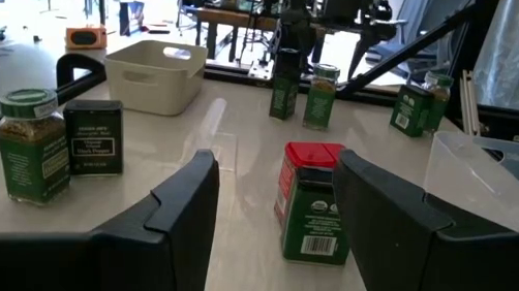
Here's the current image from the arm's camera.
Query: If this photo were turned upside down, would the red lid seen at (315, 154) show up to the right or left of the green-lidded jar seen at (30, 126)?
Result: Left
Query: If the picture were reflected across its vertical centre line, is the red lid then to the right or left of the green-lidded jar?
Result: Left
